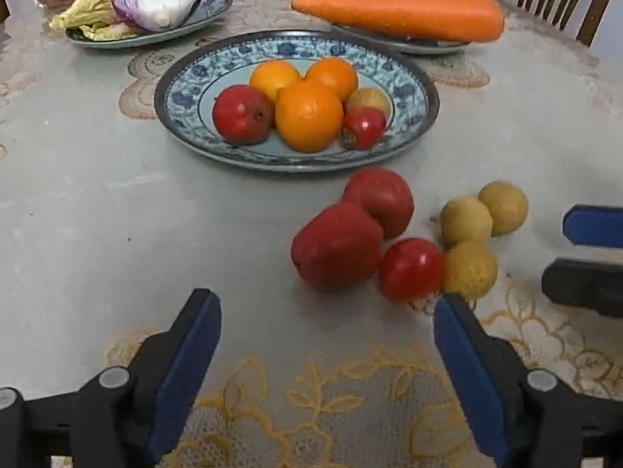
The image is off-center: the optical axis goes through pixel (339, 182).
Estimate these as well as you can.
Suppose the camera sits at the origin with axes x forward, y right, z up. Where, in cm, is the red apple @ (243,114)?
(19.9, -4.1, 3.9)
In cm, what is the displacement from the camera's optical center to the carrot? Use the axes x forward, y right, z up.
(31.2, 6.2, 14.7)
